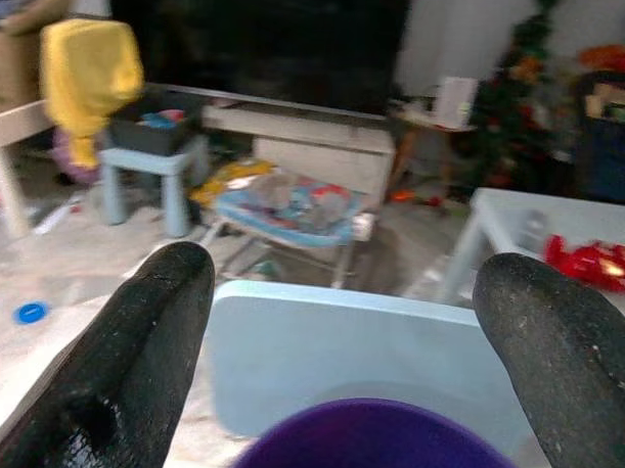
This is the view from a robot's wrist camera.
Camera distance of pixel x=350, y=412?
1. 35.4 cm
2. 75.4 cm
1
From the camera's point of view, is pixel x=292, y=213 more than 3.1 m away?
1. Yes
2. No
2
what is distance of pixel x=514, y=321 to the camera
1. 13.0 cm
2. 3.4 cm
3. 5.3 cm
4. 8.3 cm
4
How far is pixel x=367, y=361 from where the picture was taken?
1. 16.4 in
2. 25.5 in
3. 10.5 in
1
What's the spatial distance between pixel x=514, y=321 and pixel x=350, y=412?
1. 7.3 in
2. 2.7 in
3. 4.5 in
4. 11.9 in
4
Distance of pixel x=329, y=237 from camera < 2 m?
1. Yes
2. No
1
